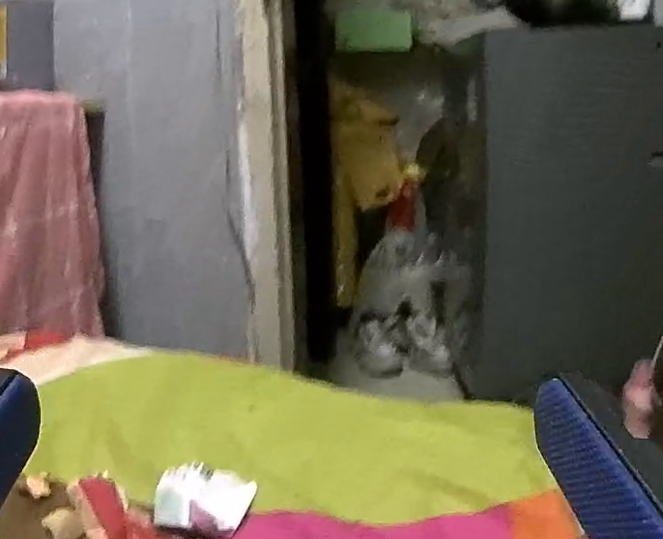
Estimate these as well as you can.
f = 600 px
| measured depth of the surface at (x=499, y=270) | 113.6 cm. |
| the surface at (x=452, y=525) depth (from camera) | 26.1 cm. |
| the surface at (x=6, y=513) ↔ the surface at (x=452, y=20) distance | 188.1 cm. |
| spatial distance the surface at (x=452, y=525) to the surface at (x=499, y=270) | 92.3 cm. |
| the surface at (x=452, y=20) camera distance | 179.4 cm. |
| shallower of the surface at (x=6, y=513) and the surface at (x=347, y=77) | The surface at (x=6, y=513). |
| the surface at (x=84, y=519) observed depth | 24.4 cm. |
